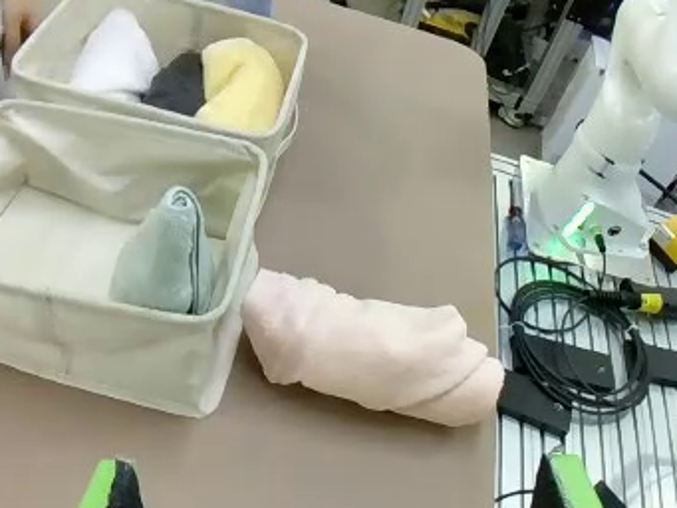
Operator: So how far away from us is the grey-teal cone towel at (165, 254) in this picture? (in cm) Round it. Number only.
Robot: 50
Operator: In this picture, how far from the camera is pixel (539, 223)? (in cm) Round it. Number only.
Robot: 113
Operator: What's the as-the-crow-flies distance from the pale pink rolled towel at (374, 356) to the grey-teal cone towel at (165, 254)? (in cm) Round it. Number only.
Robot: 20
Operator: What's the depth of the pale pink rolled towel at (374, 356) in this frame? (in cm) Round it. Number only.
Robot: 60
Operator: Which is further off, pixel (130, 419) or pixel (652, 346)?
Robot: pixel (652, 346)
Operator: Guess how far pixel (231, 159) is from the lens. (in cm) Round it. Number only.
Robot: 67
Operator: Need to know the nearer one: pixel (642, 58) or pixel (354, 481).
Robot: pixel (354, 481)
